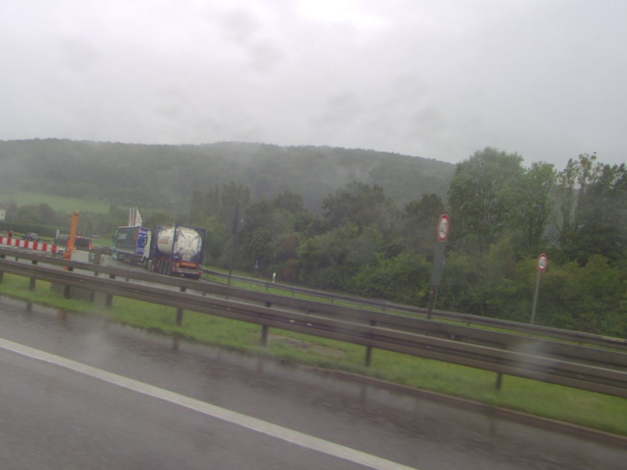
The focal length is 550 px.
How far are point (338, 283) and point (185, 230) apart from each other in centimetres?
3894

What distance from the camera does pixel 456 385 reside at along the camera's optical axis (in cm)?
787

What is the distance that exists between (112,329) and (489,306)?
177 ft

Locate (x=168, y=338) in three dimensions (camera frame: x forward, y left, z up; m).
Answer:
(9.69, 2.60, -1.78)

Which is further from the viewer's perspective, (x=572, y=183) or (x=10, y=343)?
(x=572, y=183)

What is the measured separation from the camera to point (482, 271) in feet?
207

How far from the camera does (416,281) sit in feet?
227

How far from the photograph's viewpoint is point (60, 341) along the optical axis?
25.1 ft

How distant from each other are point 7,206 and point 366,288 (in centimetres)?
6103

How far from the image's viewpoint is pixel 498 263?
58.0m

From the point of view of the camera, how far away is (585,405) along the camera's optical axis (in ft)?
27.3

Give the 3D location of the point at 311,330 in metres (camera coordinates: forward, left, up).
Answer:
(9.01, 0.04, -1.52)

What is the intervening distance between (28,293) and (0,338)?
220 inches

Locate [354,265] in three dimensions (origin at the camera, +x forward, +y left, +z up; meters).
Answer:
(78.54, -5.69, -4.28)

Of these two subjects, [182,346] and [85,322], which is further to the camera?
[85,322]

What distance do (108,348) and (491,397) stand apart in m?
5.33

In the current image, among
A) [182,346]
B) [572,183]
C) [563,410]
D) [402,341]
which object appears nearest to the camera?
[563,410]

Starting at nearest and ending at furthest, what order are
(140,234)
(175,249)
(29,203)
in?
1. (29,203)
2. (175,249)
3. (140,234)

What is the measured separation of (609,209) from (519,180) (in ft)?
43.6

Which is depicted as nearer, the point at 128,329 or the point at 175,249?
the point at 128,329

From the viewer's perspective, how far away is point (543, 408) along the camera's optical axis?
7173 millimetres

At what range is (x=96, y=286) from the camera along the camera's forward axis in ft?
37.8

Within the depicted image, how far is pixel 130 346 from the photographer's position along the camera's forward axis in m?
7.99
